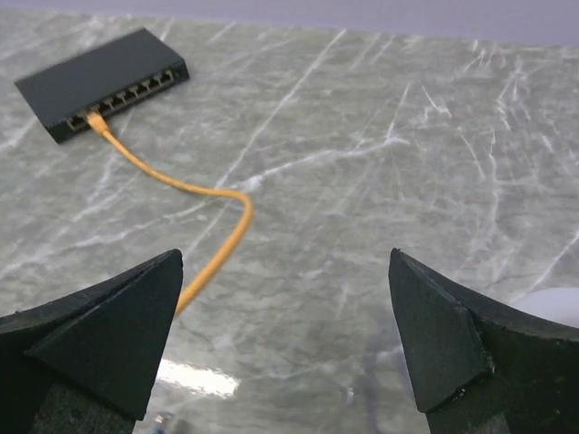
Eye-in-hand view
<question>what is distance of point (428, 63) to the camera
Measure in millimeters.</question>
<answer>407 millimeters.</answer>
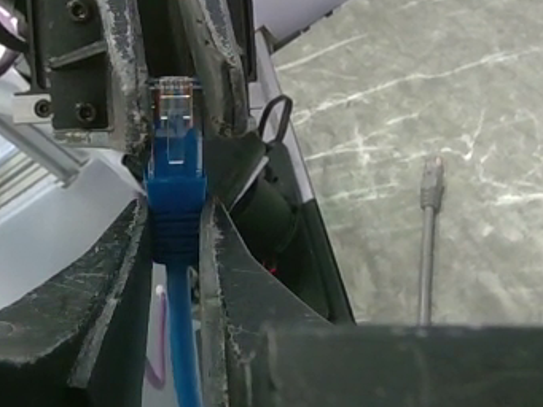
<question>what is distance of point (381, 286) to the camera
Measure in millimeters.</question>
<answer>447 millimeters.</answer>
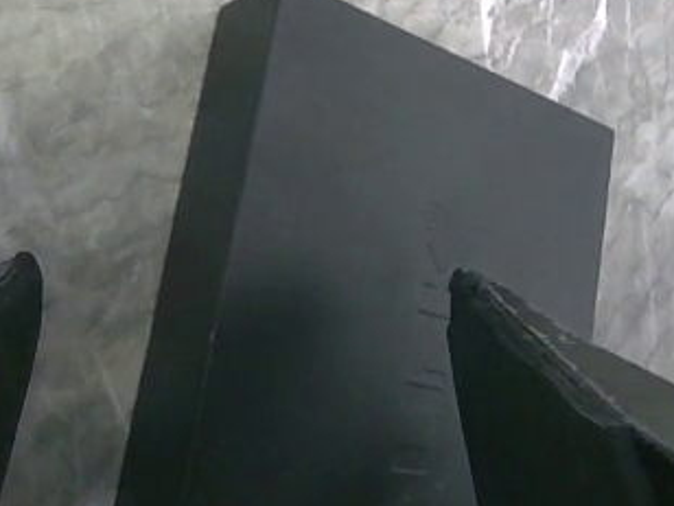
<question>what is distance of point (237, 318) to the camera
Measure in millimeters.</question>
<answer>148 millimeters.</answer>
